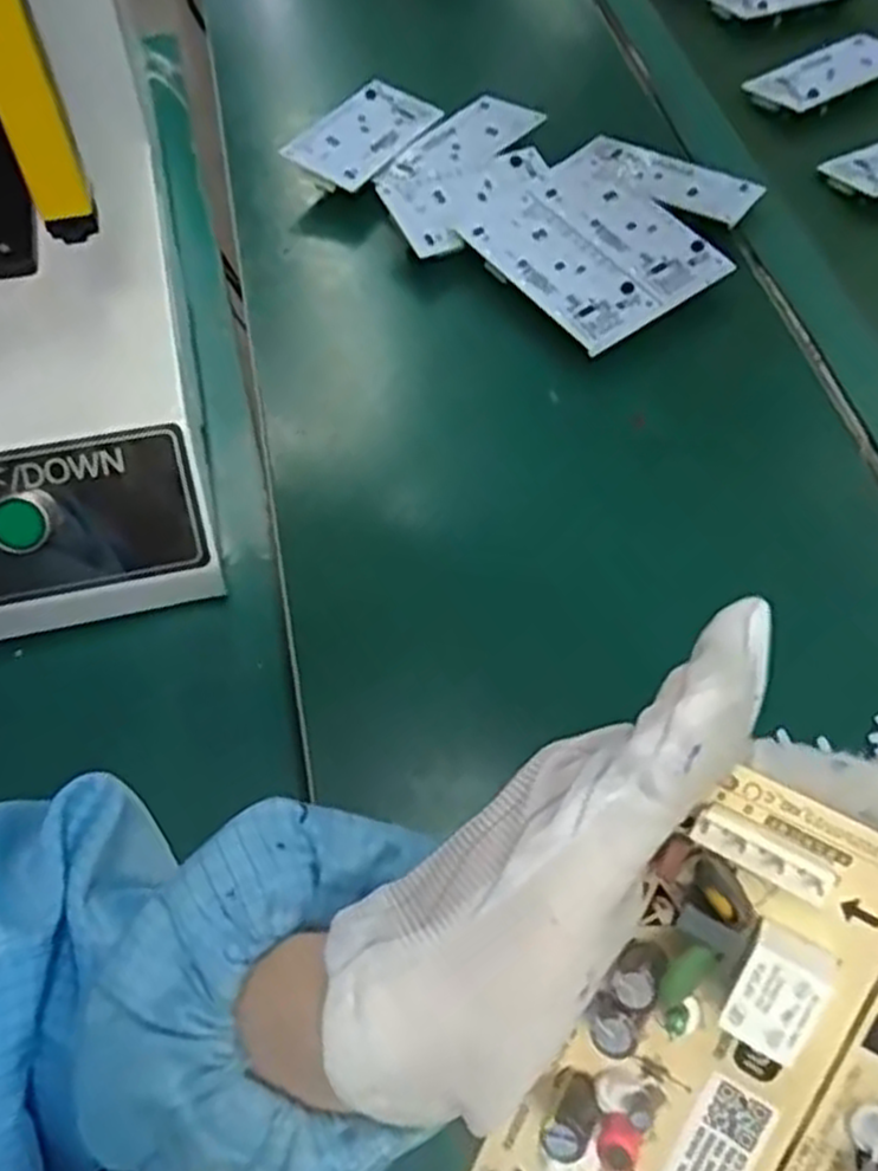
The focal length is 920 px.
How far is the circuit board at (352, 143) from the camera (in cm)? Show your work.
Edges: (279, 153), (443, 112)
Physical span ≈ 11.1 cm
Apparent span = √((443 − 279)² + (153 − 112)²) = 169 px
Distance = focal length × physical span ÷ apparent span = 920 × 11.1 ÷ 169 = 60.4 cm
